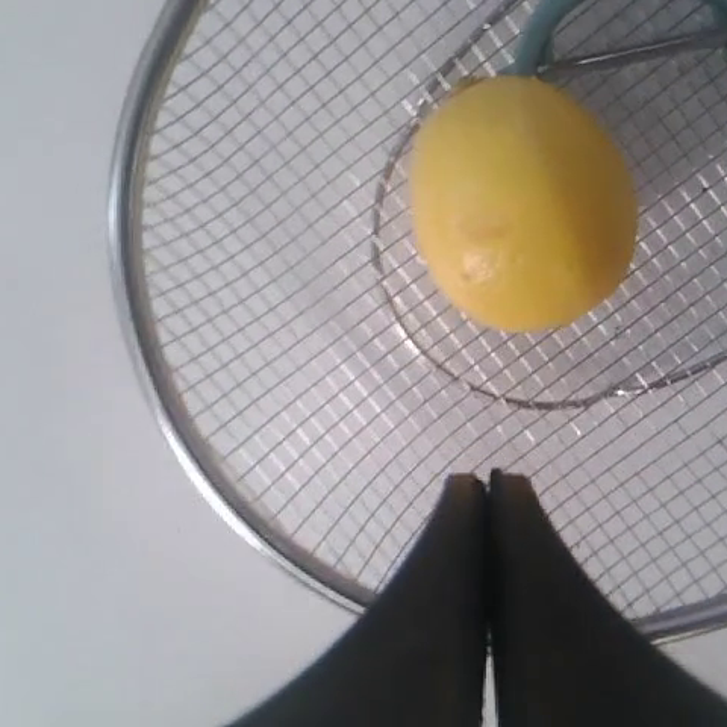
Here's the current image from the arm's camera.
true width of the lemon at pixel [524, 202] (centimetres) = 5.3
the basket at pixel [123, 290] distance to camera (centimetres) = 16.2
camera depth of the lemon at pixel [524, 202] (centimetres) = 16.3
